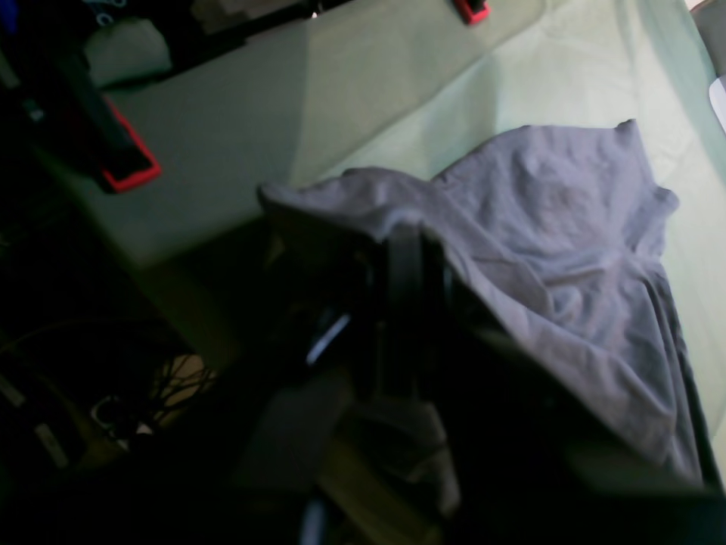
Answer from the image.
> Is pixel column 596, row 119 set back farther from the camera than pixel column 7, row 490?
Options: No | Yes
No
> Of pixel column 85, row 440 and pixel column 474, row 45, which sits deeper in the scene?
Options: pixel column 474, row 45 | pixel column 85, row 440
pixel column 85, row 440
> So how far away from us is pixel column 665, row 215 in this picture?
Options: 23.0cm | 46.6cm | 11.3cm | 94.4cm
46.6cm
